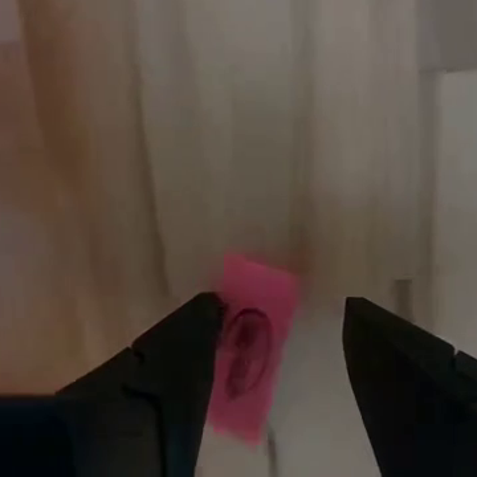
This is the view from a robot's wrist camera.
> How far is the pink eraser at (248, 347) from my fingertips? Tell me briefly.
The separation between the fingertips and the pink eraser at (248, 347) measures 1.3 cm.
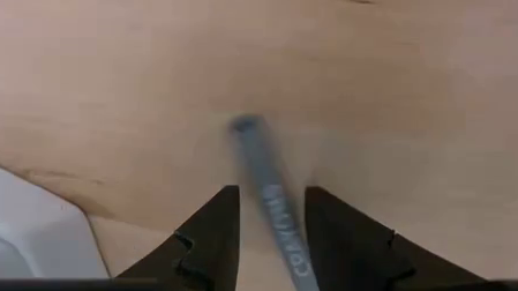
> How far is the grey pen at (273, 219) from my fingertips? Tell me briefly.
The separation between the fingertips and the grey pen at (273, 219) measures 0.6 cm.
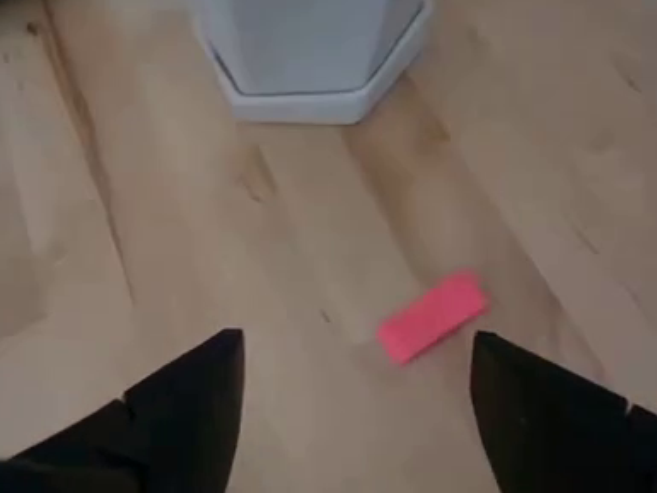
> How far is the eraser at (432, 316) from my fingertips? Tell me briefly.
The separation between the fingertips and the eraser at (432, 316) measures 15.2 cm.
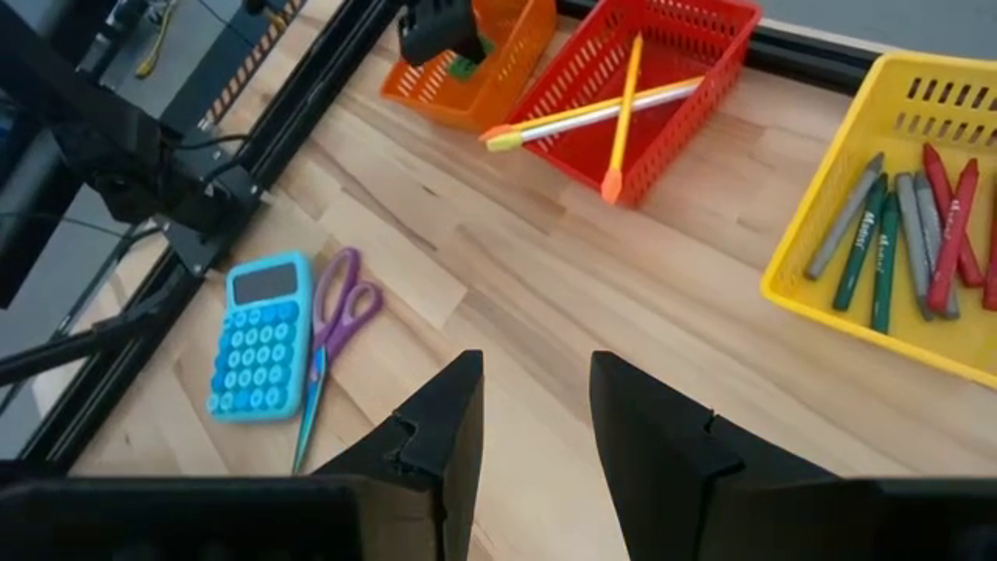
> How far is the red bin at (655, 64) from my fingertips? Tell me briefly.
The separation between the fingertips and the red bin at (655, 64) measures 36.2 cm.
